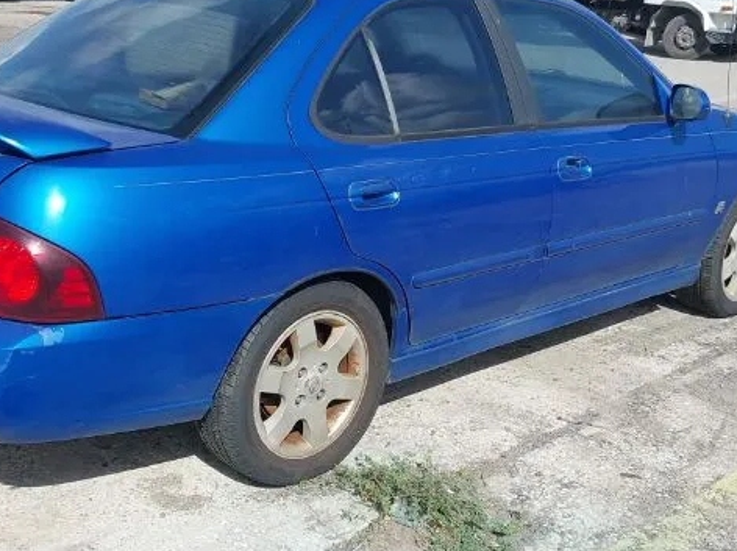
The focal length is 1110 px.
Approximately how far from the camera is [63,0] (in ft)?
82.6

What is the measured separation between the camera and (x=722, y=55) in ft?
62.8

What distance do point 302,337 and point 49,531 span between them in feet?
3.15

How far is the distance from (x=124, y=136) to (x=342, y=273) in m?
0.82

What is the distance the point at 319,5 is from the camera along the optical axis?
3627 mm

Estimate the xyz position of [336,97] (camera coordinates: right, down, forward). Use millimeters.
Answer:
(-104, -569, 3547)

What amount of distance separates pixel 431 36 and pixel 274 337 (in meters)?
1.30

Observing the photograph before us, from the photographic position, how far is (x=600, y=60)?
15.4ft

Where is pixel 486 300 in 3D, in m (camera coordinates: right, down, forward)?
(0.43, 0.09, 4.07)

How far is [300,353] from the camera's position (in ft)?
11.4

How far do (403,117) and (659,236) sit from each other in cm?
166

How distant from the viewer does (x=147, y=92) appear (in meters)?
3.43

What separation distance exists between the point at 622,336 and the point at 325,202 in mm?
2485

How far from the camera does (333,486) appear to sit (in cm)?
367

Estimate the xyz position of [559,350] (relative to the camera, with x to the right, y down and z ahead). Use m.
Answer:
(0.86, 0.34, 5.10)

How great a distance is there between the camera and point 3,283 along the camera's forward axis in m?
2.83

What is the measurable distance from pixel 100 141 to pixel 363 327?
1.08 m

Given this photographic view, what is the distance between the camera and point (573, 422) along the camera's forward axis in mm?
4344

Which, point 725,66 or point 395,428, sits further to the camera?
point 725,66

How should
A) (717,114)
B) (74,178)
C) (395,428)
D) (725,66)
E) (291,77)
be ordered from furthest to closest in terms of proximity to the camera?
(725,66) > (717,114) > (395,428) > (291,77) > (74,178)

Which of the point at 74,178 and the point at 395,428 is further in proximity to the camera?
the point at 395,428

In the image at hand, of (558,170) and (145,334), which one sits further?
(558,170)

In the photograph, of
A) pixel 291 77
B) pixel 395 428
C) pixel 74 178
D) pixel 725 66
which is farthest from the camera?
pixel 725 66
